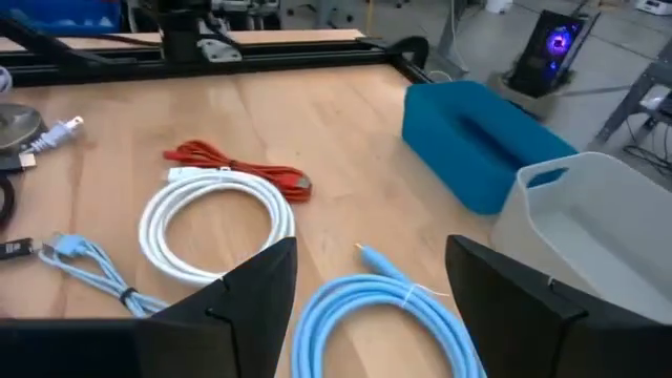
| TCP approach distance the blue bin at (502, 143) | 13.8 inches |
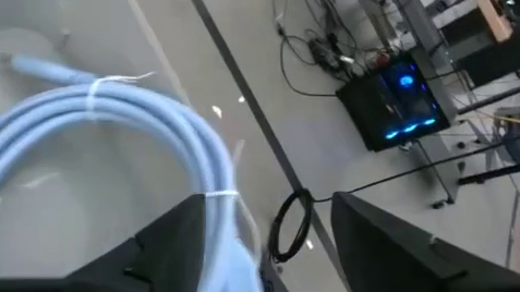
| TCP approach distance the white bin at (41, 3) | 4.5 inches |
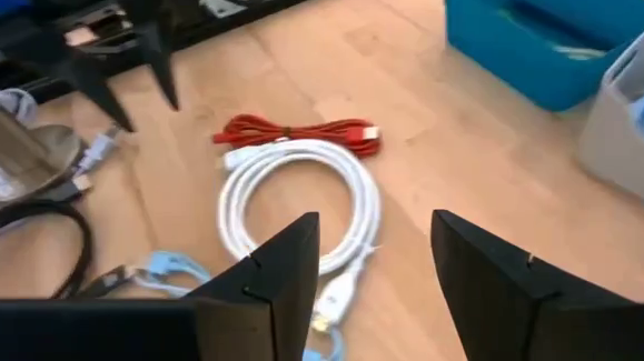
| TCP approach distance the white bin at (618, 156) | 6.4 inches |
